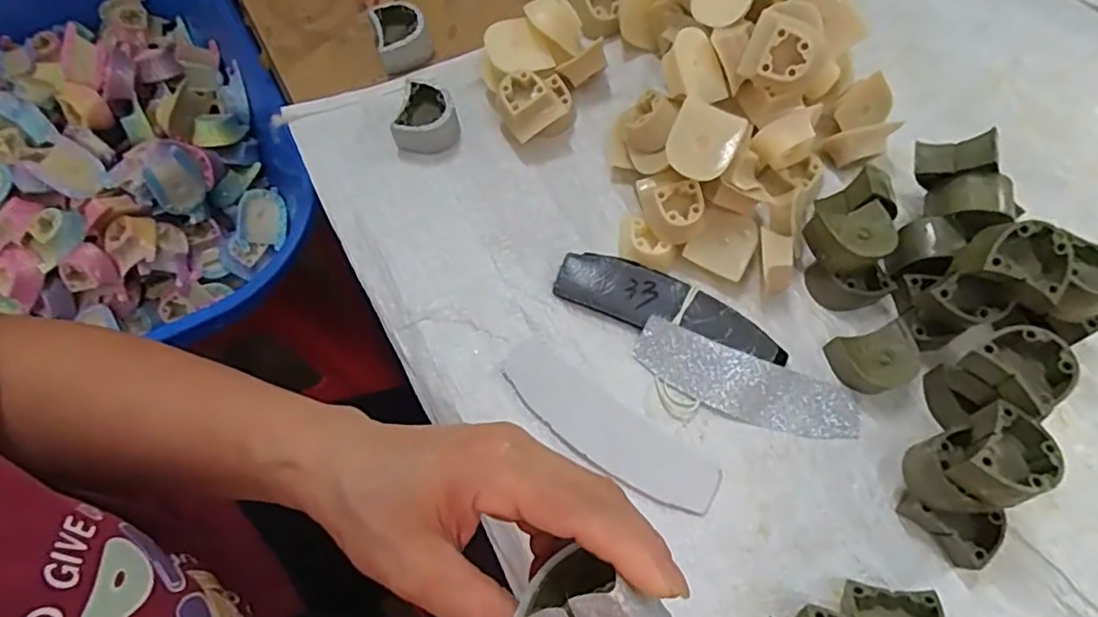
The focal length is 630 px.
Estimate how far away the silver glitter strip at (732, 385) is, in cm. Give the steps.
Edges: (634, 346), (859, 431)
Physical span ≈ 15.5 cm
Span in pixels = √((859 − 634)² + (431 − 346)²) = 241 px
Distance from the camera = focal length × physical span / span in pixels = 630 × 15.5 / 241 = 40.5 cm
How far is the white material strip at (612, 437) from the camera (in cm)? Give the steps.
Edges: (505, 357), (710, 504)
Physical span ≈ 16.0 cm
Span in pixels = √((710 − 505)² + (504 − 357)²) = 252 px
Distance from the camera = focal length × physical span / span in pixels = 630 × 16.0 / 252 = 40.0 cm
